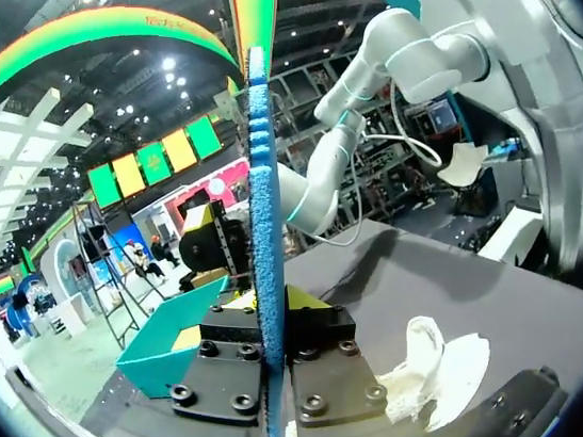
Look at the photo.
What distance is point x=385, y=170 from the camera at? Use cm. ~252.6 centimeters
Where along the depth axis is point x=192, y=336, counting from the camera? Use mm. ~653 millimeters
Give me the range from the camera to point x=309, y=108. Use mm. ~2343 millimeters
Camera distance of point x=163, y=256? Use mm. ~5424 millimeters
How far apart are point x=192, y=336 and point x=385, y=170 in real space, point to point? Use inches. ~101.7 inches
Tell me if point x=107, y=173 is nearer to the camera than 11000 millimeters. yes
